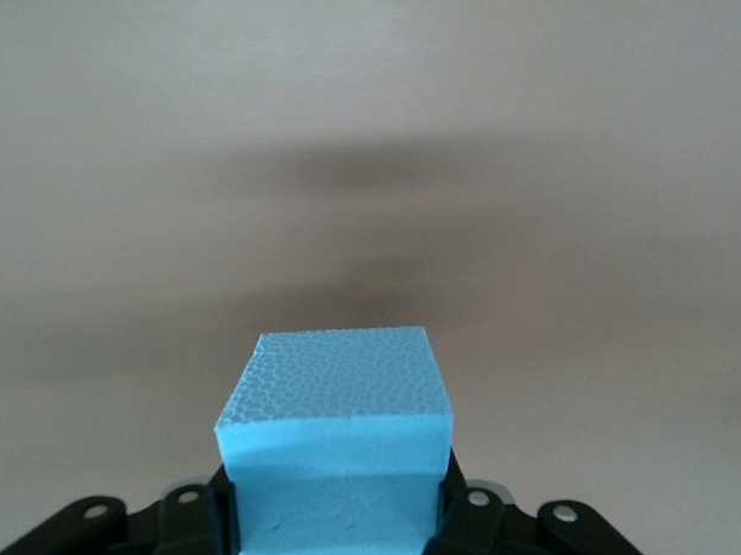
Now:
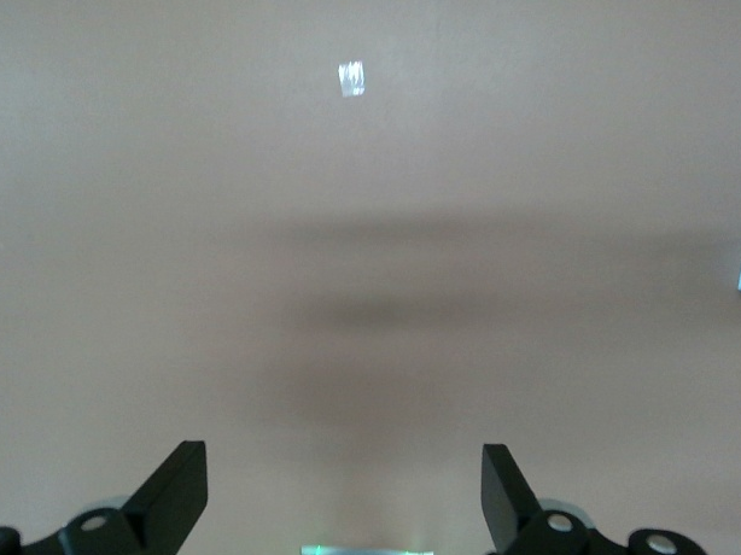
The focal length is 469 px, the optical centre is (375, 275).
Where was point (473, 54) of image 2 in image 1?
[119, 44]
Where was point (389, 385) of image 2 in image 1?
hidden
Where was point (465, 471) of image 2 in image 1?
out of view
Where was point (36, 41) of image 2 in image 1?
out of view
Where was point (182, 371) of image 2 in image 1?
out of view
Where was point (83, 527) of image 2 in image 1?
on the gripper
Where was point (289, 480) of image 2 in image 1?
out of view
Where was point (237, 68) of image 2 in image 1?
out of view
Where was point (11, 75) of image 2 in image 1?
out of view
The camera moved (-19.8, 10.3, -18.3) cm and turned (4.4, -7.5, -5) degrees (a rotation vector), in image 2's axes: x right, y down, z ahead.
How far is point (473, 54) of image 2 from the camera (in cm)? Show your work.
In image 1: (119, 44)
Lens distortion: small
With the camera's turn undone = (119, 44) rotated by (-4.4, 7.5, 5) degrees = (218, 82)
Disparity in x = 218 - 473 = -255 px
Pixels from centre = 218 - 375 = -157 px
Depth = (focal length * move right - pixels from centre * move ahead) / disparity = (469 * (-19.8) - (-157) * (-18.3)) / (-255) = (-9286.2 - 2873.1) / (-255) = -12159.3 / (-255) = 47.7 cm
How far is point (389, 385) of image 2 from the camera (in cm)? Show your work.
In image 1: hidden, so can't triangulate
Depth ≈ 60.2 cm
